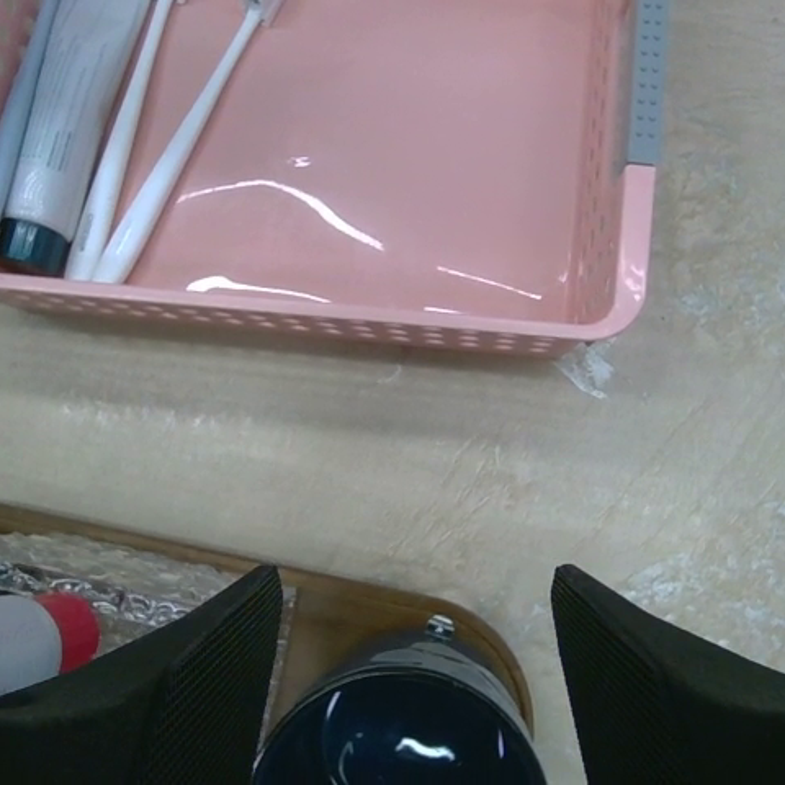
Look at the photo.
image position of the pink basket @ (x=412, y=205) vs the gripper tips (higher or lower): Higher.
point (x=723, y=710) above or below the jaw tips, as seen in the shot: Below.
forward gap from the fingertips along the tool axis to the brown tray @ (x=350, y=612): 0.075 m.
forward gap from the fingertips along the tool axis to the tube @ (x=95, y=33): 0.286 m.
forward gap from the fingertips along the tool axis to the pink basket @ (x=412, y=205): 0.229 m.
